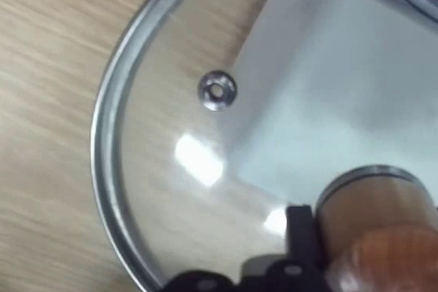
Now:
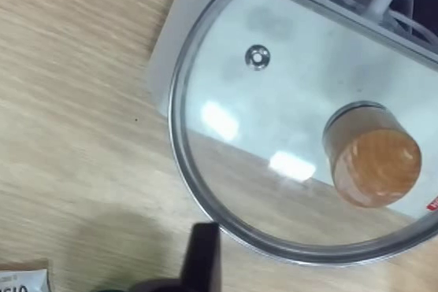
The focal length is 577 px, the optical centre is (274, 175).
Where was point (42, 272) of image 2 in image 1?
out of view
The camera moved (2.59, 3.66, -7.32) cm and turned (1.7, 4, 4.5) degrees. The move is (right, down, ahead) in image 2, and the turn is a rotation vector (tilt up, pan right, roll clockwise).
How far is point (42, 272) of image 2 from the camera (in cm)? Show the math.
Same point in image 1: out of view, so can't triangulate
Depth by eye ≈ 38.1 cm
